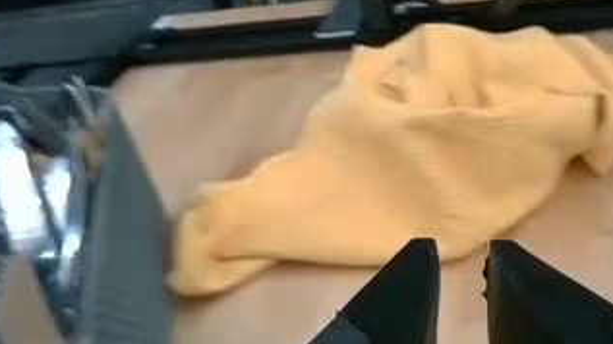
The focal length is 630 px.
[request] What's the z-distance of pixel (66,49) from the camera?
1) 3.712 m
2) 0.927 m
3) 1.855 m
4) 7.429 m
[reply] 1
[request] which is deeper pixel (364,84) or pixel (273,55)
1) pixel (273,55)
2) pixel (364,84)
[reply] 1
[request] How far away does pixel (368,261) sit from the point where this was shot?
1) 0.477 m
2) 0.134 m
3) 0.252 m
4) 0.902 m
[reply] 1
